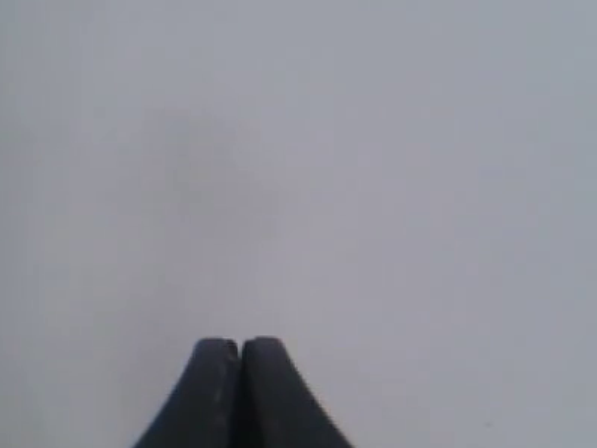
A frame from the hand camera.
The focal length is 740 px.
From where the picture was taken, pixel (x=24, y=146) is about 698 mm away.
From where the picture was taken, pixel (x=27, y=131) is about 694 mm away.
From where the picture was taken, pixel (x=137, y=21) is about 653 mm away.
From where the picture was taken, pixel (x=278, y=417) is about 92 mm away.
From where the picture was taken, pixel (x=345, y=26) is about 627 mm away.
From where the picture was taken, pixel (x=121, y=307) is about 727 mm away.
